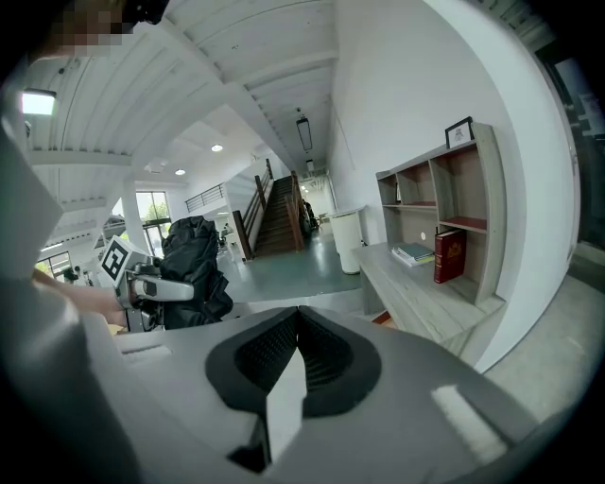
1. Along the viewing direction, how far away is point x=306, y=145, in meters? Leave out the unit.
2.799
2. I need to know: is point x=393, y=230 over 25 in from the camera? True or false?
true
